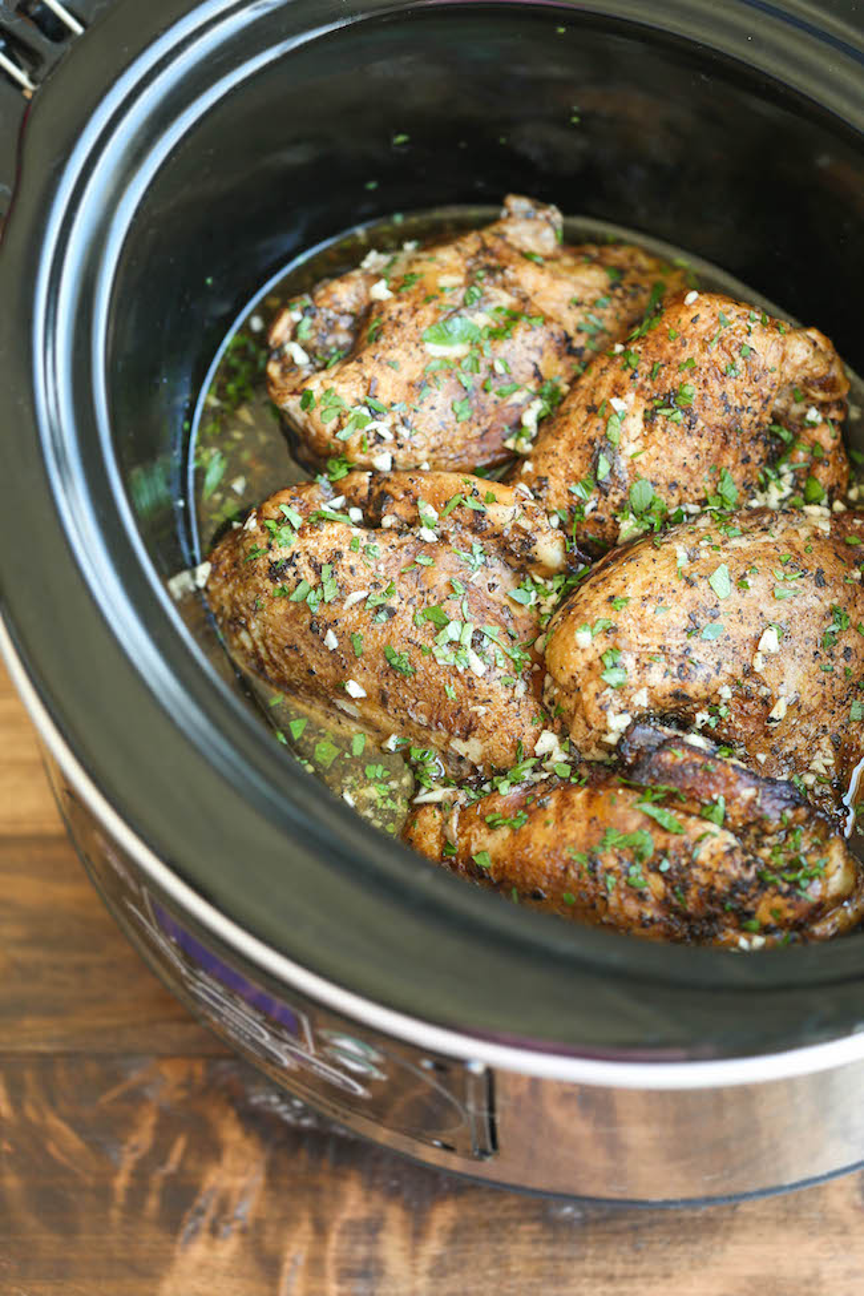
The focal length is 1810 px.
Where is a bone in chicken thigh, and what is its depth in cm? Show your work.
Pixel: (455, 340)
Opposite edges: (283, 408), (666, 265)
Size in the image = sqrt((666 - 283)^2 + (408 - 265)^2) = 409 px
Real size: about 12.0 cm
Depth = focal length * real size / size in the image = 1810 * 12.0 / 409 = 53.1 cm
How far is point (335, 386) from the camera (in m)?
0.52
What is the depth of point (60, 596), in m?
0.41
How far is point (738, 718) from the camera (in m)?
0.48
